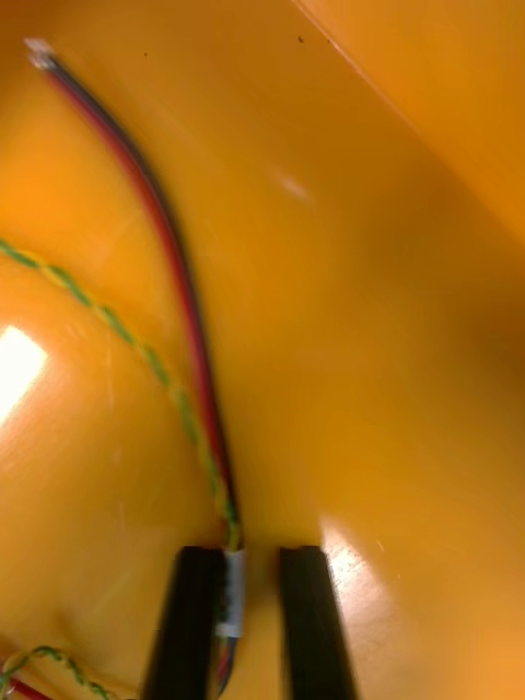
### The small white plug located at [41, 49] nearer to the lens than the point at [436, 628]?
yes

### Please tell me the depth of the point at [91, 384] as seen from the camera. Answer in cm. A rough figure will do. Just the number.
9

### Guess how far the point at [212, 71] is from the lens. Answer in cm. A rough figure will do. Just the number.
7

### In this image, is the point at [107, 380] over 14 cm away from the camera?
no

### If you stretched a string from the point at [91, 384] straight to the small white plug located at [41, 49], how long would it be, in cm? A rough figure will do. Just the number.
6

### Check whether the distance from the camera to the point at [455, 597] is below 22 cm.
yes

